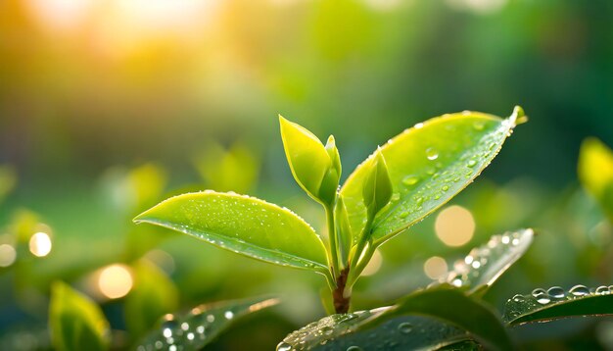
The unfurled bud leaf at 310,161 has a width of 10 millimetres.
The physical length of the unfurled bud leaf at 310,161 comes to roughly 20 millimetres.
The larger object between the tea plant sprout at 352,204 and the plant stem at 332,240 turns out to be the tea plant sprout.
